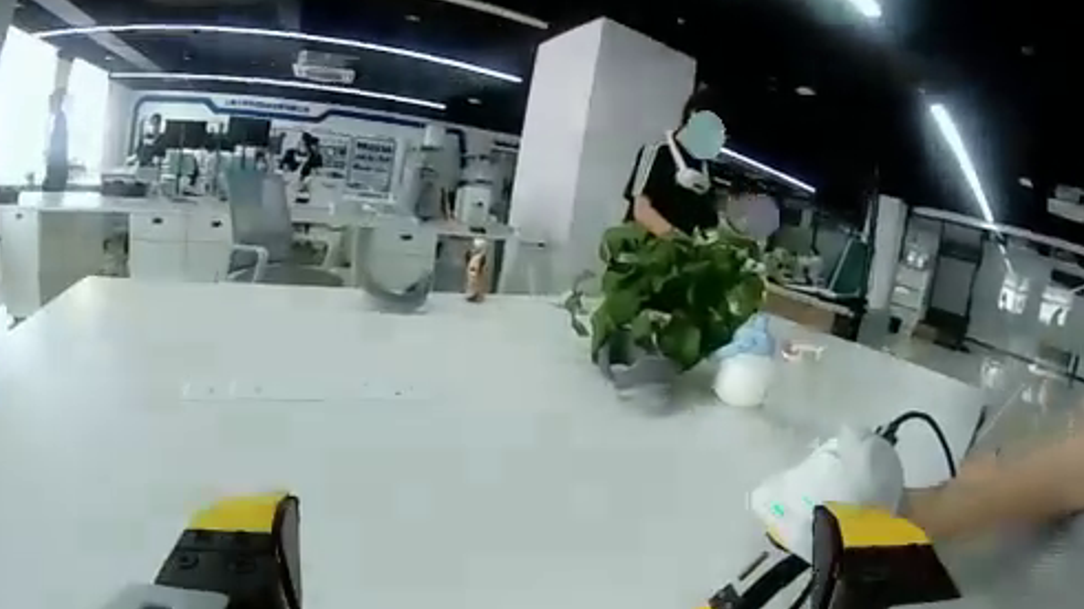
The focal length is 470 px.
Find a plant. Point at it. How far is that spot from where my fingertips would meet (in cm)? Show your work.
Where the fingertips would meet: pixel (553, 457), depth ~ 12.4 cm
Plant: pixel (676, 292), depth ~ 75.4 cm
Forward = object depth - fingertip depth = 75.4 - 12.4 = 63.0 cm
Right of the fingertips ~ 19.1 cm
Down from the fingertips ~ -2.6 cm
Distance = sqrt(forward**2 + right**2 + down**2) = sqrt(63.0**2 + 19.1**2 + (-2.6)**2) = 65.9 cm
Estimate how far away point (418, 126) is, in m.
4.881
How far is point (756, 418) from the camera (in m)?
0.700
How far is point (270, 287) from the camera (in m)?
0.951
